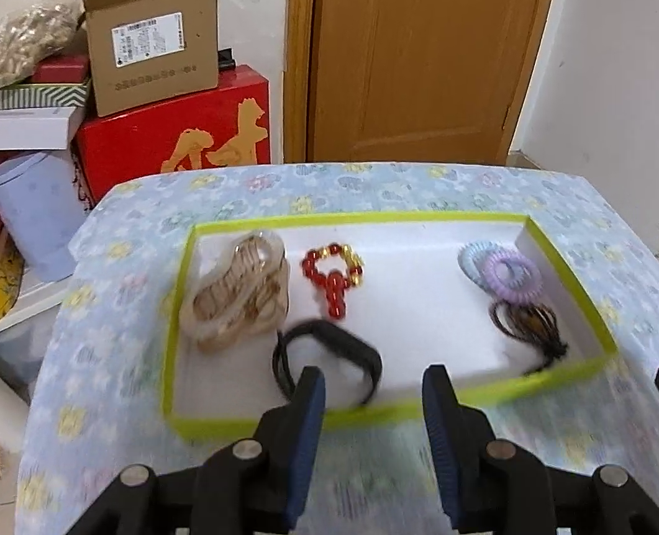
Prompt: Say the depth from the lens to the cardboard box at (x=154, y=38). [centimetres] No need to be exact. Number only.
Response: 52

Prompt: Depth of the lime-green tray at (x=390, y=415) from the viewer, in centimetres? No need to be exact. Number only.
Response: 18

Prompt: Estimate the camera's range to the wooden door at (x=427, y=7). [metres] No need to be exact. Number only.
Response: 0.80

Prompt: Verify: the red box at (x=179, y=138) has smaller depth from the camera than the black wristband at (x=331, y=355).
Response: No.

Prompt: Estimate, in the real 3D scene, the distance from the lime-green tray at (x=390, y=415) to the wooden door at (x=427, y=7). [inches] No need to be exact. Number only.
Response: 39

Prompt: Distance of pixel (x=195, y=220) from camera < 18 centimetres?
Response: No.

